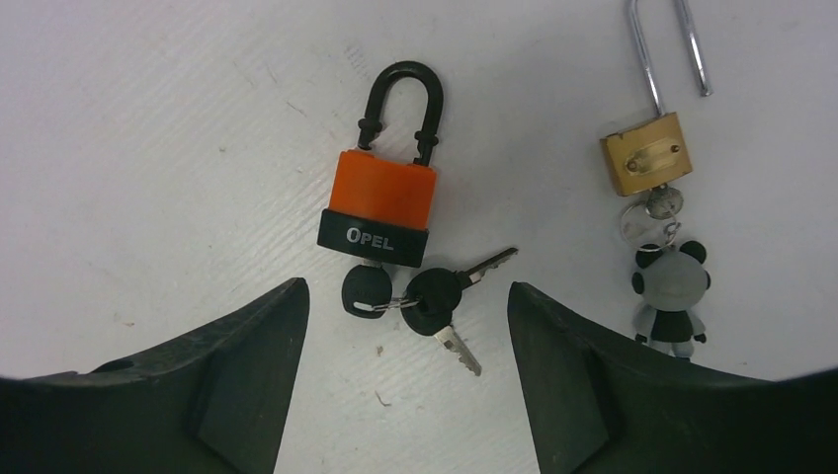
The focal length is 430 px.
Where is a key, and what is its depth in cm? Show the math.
Location: (368, 285)
Opposite edges: (341, 290), (391, 290)
Size in pixels = 391 − 341 = 50 px
Real size ≈ 2.3 cm
Distance = focal length × real size ÷ size in pixels = 430 × 2.3 ÷ 50 = 19.8 cm
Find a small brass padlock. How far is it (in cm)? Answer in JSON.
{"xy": [647, 157], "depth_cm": 17.4}
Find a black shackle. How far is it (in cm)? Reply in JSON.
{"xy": [402, 69], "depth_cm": 18.1}
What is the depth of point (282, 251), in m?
0.207
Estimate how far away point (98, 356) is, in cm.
22.8
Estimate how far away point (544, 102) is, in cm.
18.4
